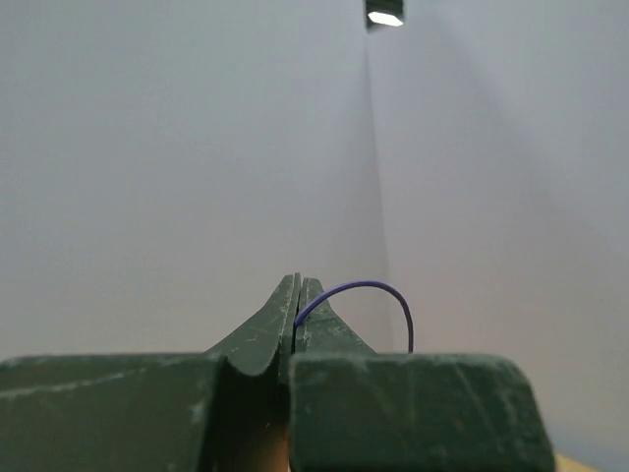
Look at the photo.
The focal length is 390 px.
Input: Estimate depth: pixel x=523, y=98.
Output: 71.2 cm
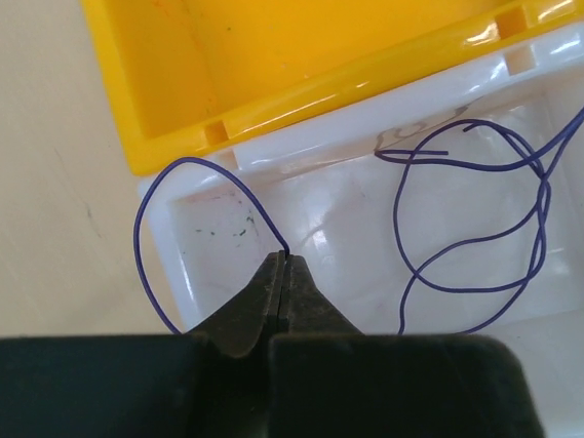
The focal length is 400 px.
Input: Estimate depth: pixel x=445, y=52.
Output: 10.9 cm
